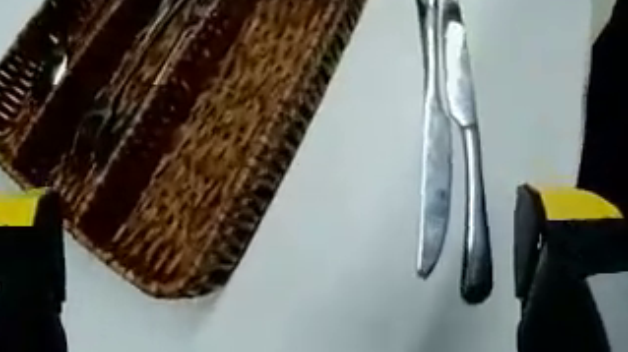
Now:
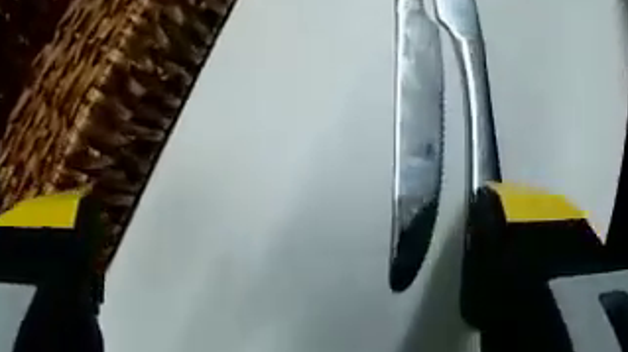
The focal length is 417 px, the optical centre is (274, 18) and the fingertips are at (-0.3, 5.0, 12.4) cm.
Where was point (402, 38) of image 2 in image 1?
[427, 124]
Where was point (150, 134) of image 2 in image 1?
[270, 186]
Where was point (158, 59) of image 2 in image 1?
[281, 141]
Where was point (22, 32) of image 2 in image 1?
[166, 115]
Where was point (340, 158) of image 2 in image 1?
[383, 210]
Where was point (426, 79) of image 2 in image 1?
[441, 153]
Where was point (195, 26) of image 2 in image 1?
[300, 119]
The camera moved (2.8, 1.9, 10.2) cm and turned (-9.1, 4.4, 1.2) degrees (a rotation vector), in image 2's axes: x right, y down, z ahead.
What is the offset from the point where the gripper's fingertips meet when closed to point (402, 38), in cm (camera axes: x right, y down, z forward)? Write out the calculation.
Same point in image 1: (427, 124)
Lens distortion: too large to triangulate
Depth by eye ≈ 16.5 cm
Right of the camera ≈ 5.3 cm
Down from the camera ≈ 0.8 cm
From the fingertips = (right, down, depth) − fingertips = (5.3, 0.8, 16.5) − (-0.3, 5.0, 12.4) = (5.6, -4.2, 4.1) cm
Would the fingertips close on that exact spot? no
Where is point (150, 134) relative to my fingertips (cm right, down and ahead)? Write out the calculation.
Same point in image 1: (270, 186)
Lens distortion: too large to triangulate
Depth by eye ≈ 15.1 cm
Right of the camera ≈ -4.8 cm
Down from the camera ≈ 4.5 cm
From the fingertips = (right, down, depth) − fingertips = (-4.8, 4.5, 15.1) − (-0.3, 5.0, 12.4) = (-4.5, -0.5, 2.7) cm
Would the fingertips close on that exact spot? no
